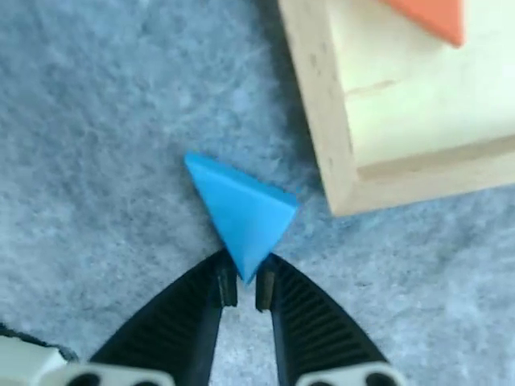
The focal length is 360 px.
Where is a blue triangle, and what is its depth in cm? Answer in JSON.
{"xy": [241, 210], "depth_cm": 10.0}
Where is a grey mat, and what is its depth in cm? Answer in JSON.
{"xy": [96, 121], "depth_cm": 10.1}
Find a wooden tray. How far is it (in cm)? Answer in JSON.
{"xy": [322, 121], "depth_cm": 8.7}
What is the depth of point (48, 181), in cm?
11.1
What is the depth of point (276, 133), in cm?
9.8
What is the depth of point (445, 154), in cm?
9.2
